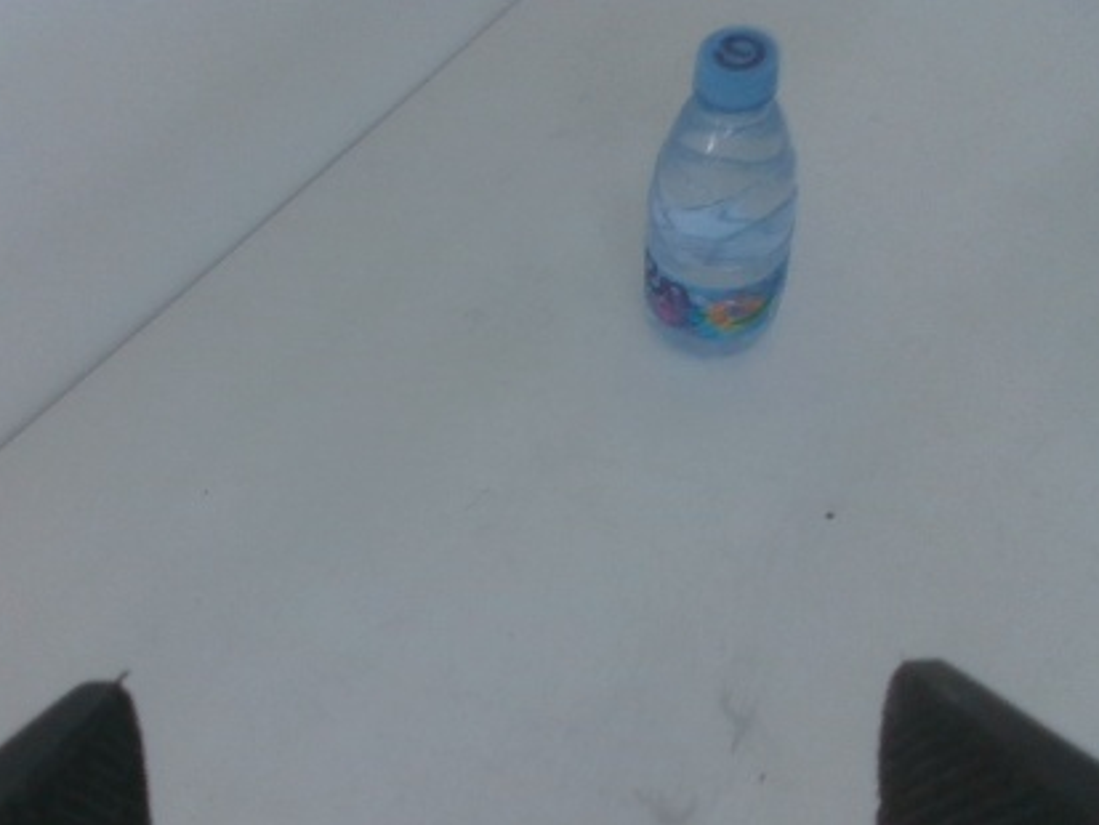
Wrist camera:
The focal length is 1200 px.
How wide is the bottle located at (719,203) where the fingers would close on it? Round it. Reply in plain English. 2 in, roughly.
